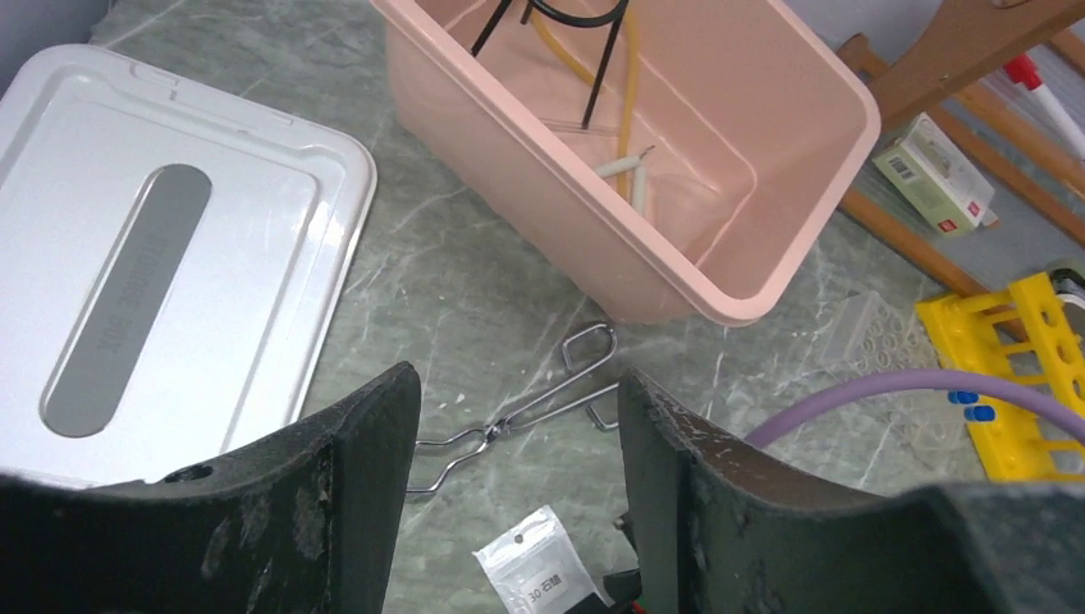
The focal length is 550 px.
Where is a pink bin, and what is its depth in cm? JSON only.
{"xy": [755, 115], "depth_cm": 42.1}
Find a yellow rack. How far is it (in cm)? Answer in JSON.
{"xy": [958, 319], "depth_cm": 53.3}
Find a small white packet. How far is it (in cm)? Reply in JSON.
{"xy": [529, 559], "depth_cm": 36.9}
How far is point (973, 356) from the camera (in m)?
0.529
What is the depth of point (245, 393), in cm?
32.7
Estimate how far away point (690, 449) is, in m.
0.087
